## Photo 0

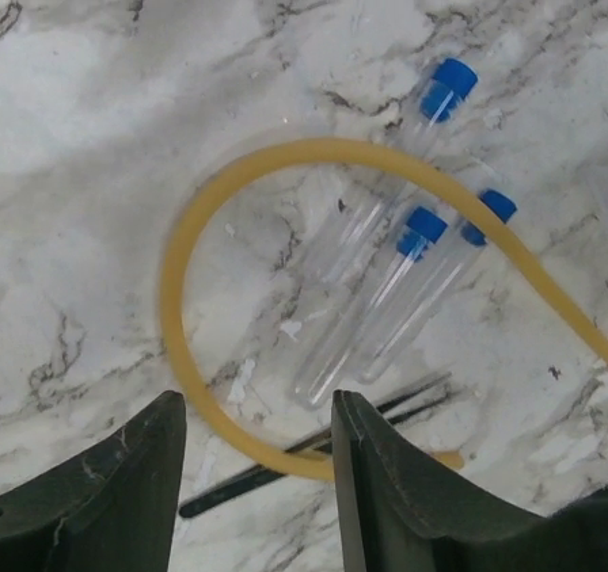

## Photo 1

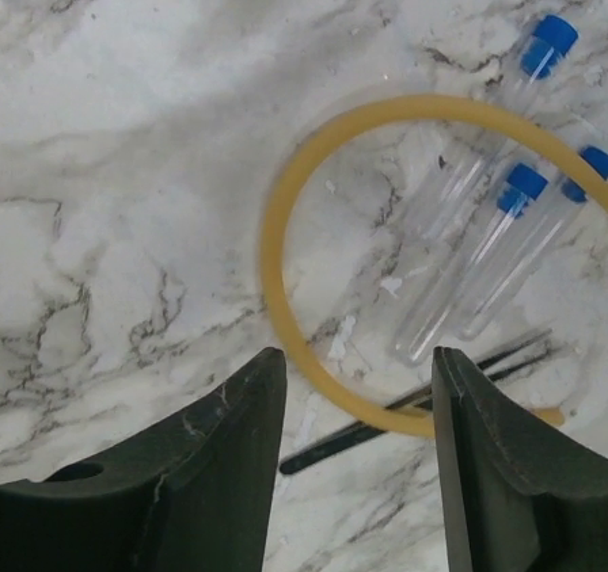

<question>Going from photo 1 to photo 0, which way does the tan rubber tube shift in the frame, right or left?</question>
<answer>left</answer>
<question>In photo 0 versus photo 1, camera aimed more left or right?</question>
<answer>right</answer>
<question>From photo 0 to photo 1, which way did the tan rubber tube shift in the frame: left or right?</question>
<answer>right</answer>
